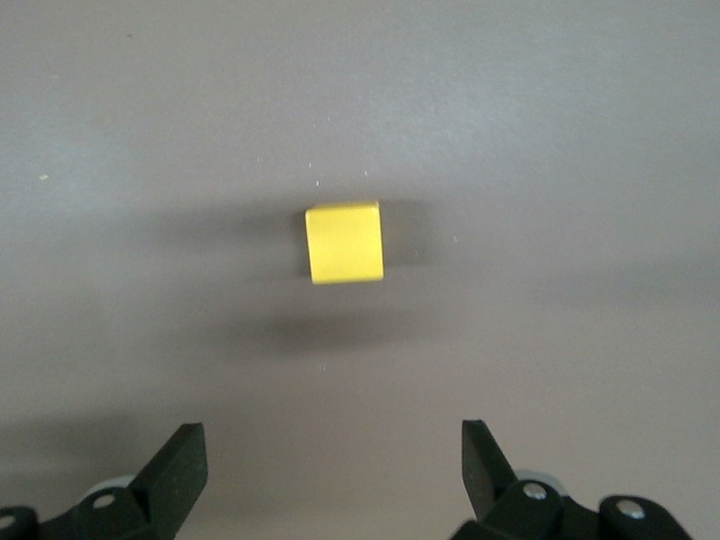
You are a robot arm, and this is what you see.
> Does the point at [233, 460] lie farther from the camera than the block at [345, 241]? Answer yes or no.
yes
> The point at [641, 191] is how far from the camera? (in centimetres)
In this image, the depth of the point at [641, 191] is roughly 32 centimetres.
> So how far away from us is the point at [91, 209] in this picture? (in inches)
The distance from the camera to the point at [91, 209] is 13 inches.
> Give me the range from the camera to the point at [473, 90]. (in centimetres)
The estimated depth of the point at [473, 90] from the camera is 31 centimetres.
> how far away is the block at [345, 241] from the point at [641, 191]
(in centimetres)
The 3D distance between the point at [641, 191] and the block at [345, 241] comes to 22 centimetres.
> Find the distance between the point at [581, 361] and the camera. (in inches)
In camera coordinates, the point at [581, 361] has a depth of 14 inches.
